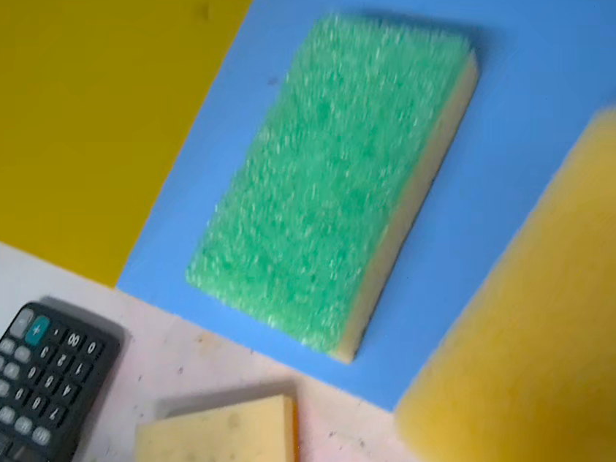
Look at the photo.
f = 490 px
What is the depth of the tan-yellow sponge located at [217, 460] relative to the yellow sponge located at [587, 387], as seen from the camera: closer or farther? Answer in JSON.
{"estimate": "farther"}

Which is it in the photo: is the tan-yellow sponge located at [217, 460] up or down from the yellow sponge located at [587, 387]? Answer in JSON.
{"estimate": "down"}

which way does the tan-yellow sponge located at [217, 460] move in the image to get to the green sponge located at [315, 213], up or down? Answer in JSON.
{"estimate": "up"}

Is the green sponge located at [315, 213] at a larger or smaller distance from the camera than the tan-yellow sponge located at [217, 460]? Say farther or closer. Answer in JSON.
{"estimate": "closer"}

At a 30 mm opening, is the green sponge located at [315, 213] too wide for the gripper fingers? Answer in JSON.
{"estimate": true}

